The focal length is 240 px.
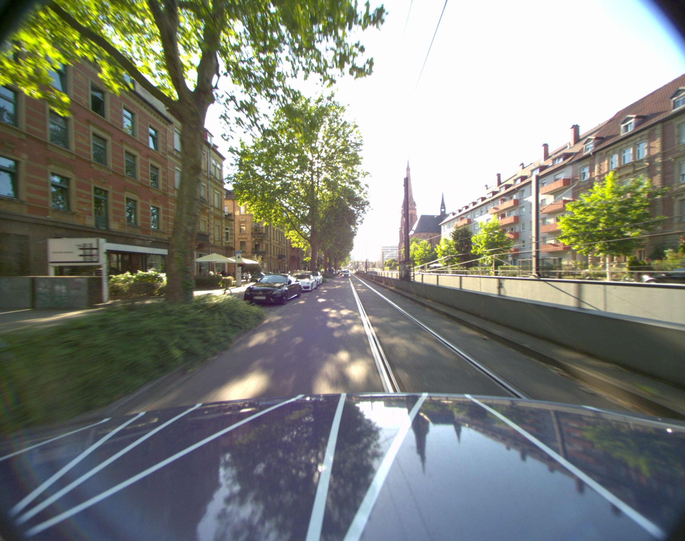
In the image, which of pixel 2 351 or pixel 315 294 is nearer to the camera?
pixel 2 351

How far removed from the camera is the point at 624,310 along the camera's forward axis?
9975mm

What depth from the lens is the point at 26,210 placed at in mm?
12145

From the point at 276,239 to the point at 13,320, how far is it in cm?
4769

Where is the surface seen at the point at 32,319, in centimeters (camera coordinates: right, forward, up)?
(-1048, 810, -156)

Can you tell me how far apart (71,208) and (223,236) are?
17.1m

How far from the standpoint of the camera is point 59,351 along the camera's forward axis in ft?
9.97

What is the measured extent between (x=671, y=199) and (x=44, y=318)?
43.8 metres

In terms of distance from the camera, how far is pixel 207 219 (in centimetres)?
2790

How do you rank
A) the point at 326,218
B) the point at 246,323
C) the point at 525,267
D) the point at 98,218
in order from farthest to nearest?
the point at 525,267
the point at 326,218
the point at 98,218
the point at 246,323

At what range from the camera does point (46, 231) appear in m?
13.0

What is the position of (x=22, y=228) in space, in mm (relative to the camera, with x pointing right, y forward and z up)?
(-16034, 11991, 2224)

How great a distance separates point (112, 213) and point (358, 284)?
20486mm

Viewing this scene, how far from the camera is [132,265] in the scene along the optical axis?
736 inches

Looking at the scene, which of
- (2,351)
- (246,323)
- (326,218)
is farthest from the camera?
(326,218)

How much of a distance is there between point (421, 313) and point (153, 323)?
7.71 m

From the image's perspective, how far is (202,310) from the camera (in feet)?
18.5

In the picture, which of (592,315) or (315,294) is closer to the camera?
(592,315)

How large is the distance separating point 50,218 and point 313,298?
15.0m

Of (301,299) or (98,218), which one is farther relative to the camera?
(98,218)

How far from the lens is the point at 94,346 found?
330 centimetres

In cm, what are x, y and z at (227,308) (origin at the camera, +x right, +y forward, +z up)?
(-310, 638, -94)

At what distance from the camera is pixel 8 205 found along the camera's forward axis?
11546mm
